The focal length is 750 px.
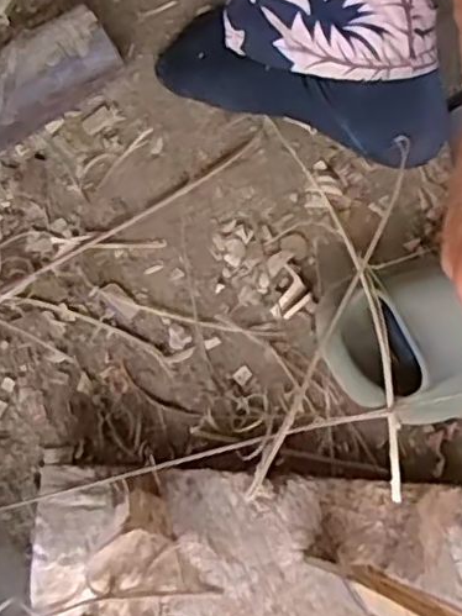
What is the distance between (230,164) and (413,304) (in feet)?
0.59

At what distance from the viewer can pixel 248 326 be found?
0.57m

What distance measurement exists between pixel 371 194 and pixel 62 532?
329 millimetres

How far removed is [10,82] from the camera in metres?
0.53

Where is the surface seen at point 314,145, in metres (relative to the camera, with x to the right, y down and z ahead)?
(0.067, -0.132, 0.595)

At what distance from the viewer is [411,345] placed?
1.718 ft

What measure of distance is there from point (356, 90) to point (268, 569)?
0.32 meters

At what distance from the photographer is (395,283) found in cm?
52.9

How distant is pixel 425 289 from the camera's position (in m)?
0.52

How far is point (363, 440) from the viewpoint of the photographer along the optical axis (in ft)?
1.87

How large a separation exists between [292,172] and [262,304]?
0.11 metres

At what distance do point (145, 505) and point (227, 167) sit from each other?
0.26 m

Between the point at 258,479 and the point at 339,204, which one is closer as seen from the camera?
the point at 258,479

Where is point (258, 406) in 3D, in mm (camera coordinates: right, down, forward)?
(19, 67, 563)

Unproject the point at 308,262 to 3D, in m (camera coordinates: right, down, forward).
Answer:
(0.058, -0.037, 0.579)

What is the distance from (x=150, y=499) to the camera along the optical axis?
1.671ft

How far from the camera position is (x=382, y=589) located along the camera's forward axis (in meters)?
0.40

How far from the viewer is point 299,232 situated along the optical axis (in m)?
0.58

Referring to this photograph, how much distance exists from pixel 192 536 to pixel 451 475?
0.624ft
